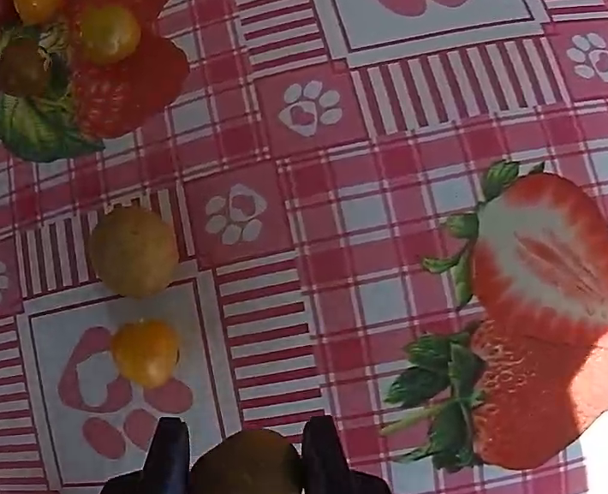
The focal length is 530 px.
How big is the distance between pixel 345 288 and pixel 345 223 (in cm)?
1.9

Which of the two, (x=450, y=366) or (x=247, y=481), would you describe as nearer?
(x=247, y=481)

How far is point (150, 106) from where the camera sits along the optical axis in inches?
6.70

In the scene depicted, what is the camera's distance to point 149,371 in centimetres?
14.4

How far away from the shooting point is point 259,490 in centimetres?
10.3

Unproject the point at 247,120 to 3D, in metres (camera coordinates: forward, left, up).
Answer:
(0.164, 0.017, 0.040)

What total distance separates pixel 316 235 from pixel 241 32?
2.95 inches

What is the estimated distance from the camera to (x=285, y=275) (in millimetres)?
155

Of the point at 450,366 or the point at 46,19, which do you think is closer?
the point at 450,366

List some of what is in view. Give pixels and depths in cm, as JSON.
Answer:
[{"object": "green fruit", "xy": [246, 486], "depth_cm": 10.3}]

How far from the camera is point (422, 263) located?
0.151m

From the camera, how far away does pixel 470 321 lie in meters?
0.146

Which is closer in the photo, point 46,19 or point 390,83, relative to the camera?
point 390,83

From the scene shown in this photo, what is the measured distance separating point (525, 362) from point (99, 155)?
0.498 ft

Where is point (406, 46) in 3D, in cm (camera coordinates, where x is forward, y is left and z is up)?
(16.0, -3.4, 6.5)

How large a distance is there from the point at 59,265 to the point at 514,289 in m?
0.147

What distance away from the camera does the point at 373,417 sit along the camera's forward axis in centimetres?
14.7

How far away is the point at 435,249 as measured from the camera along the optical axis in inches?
5.93
